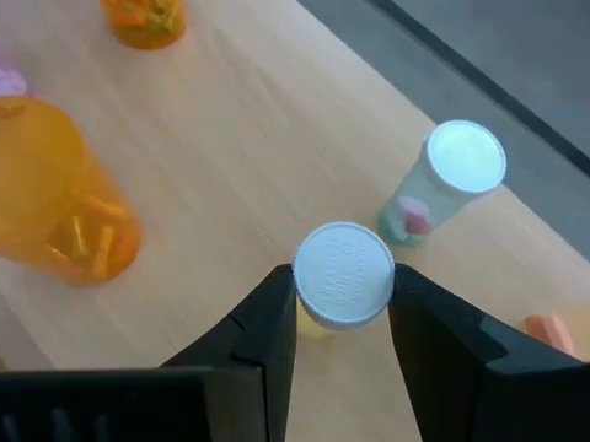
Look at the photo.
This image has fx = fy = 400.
[INFO] the point at (540, 325) to the green bottle at (445, 182) straight line: 8.3 centimeters
[INFO] the point at (416, 264) distance from lens: 17.4 centimeters
[INFO] spatial distance the point at (28, 52) to the point at (333, 327): 20.3 centimeters
[INFO] deeper object, the green bottle at (445, 182) vs the white-capped bottle at (342, 275): The green bottle
